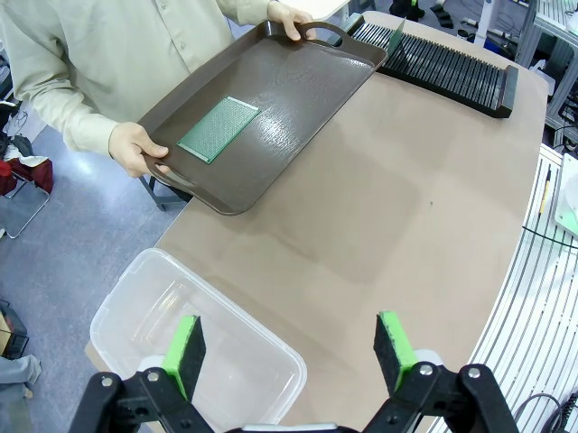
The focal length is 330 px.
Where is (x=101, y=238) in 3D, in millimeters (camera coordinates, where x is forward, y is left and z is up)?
(1663, 1075, -99)

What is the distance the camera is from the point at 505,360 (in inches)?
20.83

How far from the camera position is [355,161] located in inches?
24.49

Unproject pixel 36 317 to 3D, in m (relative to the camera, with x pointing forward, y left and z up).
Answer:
(1.496, 1.533, -0.588)

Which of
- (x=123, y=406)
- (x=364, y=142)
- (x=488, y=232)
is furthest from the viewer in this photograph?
(x=364, y=142)

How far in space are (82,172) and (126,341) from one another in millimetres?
1891

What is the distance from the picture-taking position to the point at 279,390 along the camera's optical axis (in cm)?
47.1

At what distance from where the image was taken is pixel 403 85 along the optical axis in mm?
690

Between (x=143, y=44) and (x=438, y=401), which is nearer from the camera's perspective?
(x=438, y=401)

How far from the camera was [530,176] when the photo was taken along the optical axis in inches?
21.49

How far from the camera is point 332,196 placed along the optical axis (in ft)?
1.963

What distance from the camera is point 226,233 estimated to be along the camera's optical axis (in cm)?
60.1

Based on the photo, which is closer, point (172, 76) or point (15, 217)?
point (172, 76)

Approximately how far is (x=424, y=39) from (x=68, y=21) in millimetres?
845

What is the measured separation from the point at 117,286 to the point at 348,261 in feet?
1.258

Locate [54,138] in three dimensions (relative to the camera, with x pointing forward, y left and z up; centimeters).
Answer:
(218.9, 197.5, 70.0)

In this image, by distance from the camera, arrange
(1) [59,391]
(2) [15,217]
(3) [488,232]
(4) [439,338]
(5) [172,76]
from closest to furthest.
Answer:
(4) [439,338]
(3) [488,232]
(5) [172,76]
(1) [59,391]
(2) [15,217]

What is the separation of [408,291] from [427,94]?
18.06 inches

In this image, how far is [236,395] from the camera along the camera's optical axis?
476mm

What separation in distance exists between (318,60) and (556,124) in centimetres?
183.6

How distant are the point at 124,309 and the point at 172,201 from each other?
4.044 feet

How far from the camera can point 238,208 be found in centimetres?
43.1

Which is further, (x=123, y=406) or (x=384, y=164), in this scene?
(x=384, y=164)
